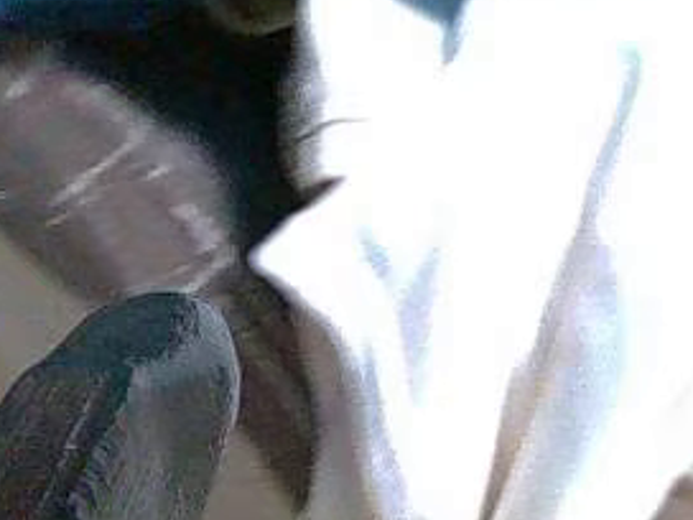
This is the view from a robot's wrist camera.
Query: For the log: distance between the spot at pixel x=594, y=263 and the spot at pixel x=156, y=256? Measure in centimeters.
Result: Best guess: 14.7 cm.
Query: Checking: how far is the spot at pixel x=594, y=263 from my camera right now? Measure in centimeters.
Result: Around 18.1 cm.
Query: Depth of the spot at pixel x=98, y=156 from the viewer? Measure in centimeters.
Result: Looks like 27.1 cm.
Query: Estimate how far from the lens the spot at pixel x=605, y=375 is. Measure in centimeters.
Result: Close to 18.3 cm.
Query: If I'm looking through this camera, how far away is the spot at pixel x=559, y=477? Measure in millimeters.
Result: It's roughly 195 mm from the lens.
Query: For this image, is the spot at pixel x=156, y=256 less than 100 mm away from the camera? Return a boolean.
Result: false
